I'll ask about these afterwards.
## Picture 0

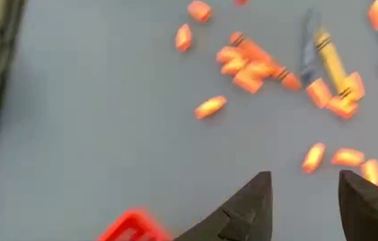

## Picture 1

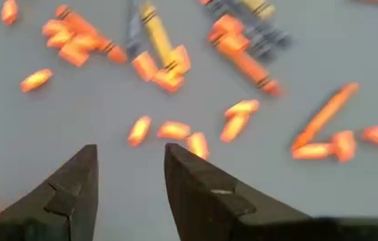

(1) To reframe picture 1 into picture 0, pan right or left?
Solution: left
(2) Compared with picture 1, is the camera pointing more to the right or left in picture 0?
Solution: left
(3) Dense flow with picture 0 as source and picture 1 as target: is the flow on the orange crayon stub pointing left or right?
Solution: left
